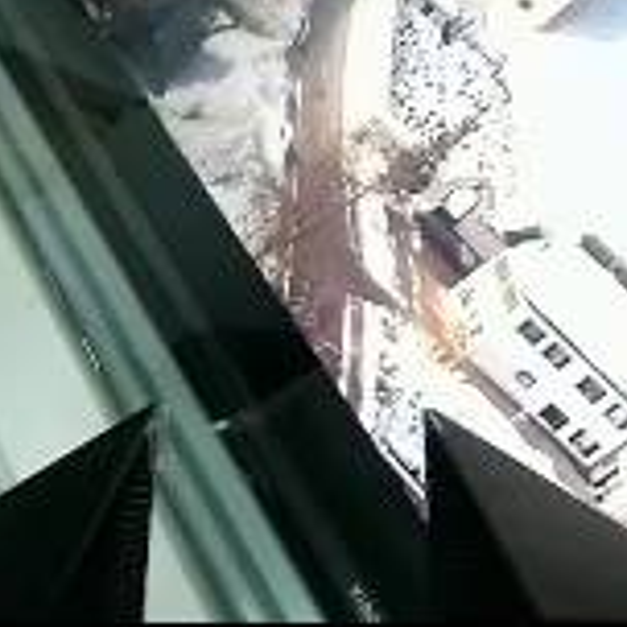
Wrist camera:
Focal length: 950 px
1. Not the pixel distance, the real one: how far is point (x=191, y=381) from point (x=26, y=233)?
~14.8 centimeters.
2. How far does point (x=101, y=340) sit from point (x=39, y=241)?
~7.8 centimeters.
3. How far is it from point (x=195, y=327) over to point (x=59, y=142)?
~15.7 centimeters.
